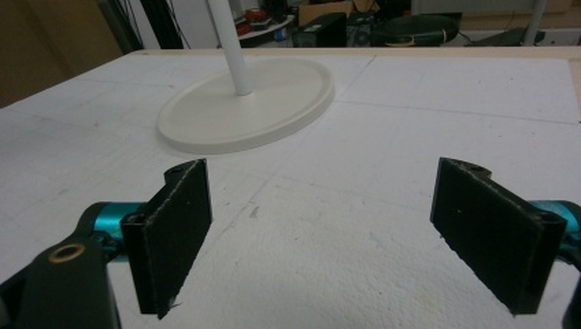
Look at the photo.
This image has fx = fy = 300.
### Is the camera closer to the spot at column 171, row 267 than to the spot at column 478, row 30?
yes

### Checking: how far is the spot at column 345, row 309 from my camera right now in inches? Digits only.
6

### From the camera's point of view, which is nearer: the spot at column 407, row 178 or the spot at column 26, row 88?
spot at column 407, row 178

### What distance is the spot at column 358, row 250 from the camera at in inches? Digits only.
7

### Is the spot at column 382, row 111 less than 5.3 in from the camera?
no

